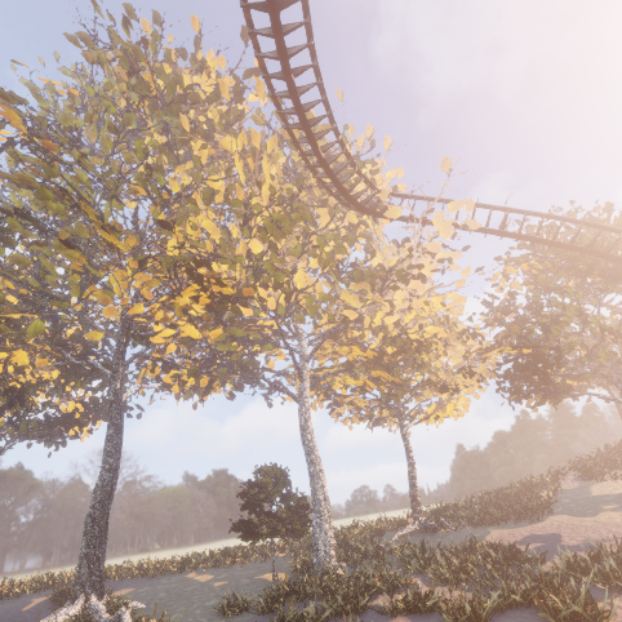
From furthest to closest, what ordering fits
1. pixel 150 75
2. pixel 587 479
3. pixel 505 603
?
pixel 587 479 → pixel 150 75 → pixel 505 603

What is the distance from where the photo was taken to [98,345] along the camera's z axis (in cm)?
4162

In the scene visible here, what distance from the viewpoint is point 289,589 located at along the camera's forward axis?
20014 mm

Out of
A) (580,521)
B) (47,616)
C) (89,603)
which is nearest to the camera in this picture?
(89,603)

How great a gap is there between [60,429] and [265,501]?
850 inches

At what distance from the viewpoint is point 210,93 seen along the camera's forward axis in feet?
110

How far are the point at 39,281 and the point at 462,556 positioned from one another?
29.3 metres

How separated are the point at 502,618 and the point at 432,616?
100 inches

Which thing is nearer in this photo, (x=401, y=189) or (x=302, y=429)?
(x=302, y=429)

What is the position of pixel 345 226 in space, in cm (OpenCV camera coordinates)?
(259, -648, 3249)

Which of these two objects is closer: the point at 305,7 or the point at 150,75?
the point at 305,7

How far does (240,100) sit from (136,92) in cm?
904

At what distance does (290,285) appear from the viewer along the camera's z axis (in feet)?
88.4

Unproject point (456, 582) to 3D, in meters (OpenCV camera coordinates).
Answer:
(6.54, 12.32, 18.25)

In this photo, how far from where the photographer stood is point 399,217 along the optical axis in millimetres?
26399

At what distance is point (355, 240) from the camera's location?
32519mm

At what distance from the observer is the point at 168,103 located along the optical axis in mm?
29723

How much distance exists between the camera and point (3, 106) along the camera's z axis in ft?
63.1

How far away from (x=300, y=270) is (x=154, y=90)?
17.9 metres

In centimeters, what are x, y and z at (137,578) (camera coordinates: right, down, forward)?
(-1247, 1920, 2830)

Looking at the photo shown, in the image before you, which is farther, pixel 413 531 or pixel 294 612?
pixel 413 531

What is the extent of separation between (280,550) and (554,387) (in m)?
22.8

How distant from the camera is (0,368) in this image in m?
27.6
